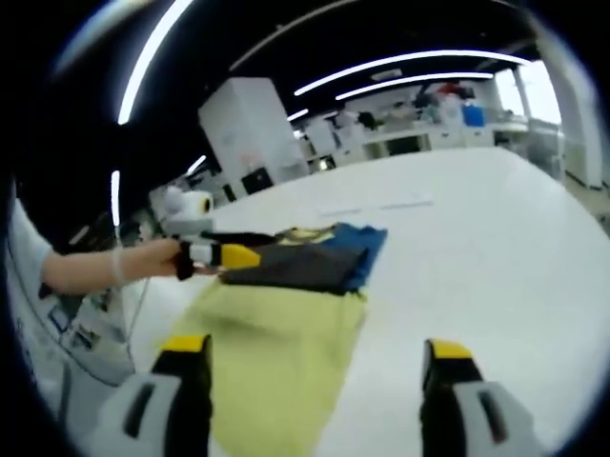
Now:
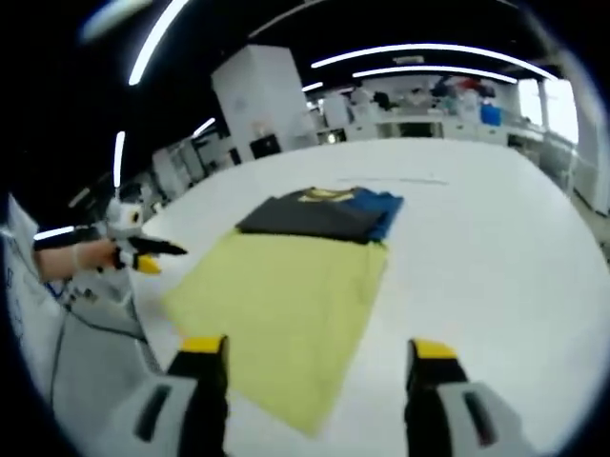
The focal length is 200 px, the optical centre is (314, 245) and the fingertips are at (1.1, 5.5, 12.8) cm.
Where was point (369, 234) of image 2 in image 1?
[346, 283]
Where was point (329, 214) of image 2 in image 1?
[308, 260]
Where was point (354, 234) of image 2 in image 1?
[331, 283]
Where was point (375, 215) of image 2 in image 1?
[355, 256]
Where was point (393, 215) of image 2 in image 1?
[375, 253]
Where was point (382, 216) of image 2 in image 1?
[363, 255]
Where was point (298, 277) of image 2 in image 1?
[273, 337]
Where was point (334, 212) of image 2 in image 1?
[313, 257]
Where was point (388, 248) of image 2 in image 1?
[366, 298]
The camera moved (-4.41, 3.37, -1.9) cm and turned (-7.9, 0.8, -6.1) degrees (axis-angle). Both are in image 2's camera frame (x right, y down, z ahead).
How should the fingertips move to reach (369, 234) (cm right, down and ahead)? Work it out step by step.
Match in image 1: (346, 283)
Lens distortion: small
With the camera's turn undone = (346, 283) rotated by (7.9, -0.8, 6.1) degrees = (340, 258)
Parallax in x = 340 − 369 = -29 px
Pixels from centre = 340 − 314 = 26 px
Depth = (focal length × move right − pixels from centre × move ahead) / parallax = (200 × (-4.41) − 26 × (-1.9)) / (-29) = (-882 − (-49.4)) / (-29) = -832.6 / (-29) = 28.7 cm
Right of the camera ≈ 8.1 cm
Down from the camera ≈ -1.7 cm
Offset = (right, down, depth) − fingertips = (8.1, -1.7, 28.7) − (1.1, 5.5, 12.8) = (7.0, -7.2, 15.9) cm
Between the fingers? no
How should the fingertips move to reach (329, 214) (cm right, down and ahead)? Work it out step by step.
Match in image 1: (308, 260)
Lens distortion: small
With the camera's turn undone = (308, 260) rotated by (7.9, -0.8, 6.1) degrees = (305, 232)
Parallax in x = 305 − 329 = -24 px
Pixels from centre = 305 − 314 = -9 px
Depth = (focal length × move right − pixels from centre × move ahead) / parallax = (200 × (-4.41) − (-9) × (-1.9)) / (-24) = (-882 − 17.1) / (-24) = -899.1 / (-24) = 37.5 cm
Right of the camera = (x − centre x) × depth / focal length = (329 − 314) × 37.5 / 200 = 2.8 cm
Down from the camera = (y − centre y) × depth / focal length = (214 − 245) × 37.5 / 200 = -5.8 cm
Offset = (right, down, depth) − fingertips = (2.8, -5.8, 37.5) − (1.1, 5.5, 12.8) = (1.7, -11.3, 24.7) cm
Between the fingers? no
